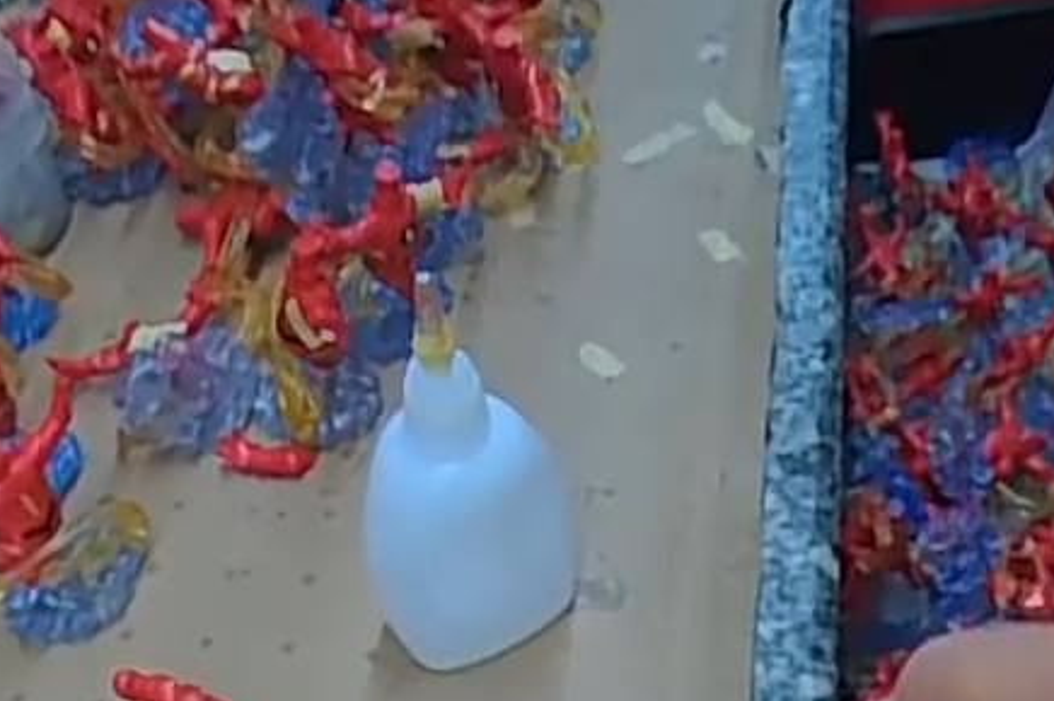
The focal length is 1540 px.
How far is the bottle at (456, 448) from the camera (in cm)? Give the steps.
Edge pixels: (431, 275), (431, 671)
True size ~ 8.2 cm
Size in the image = 671 - 275 = 396 px
Distance from the camera = focal length * true size / size in the image = 1540 * 8.2 / 396 = 31.9 cm
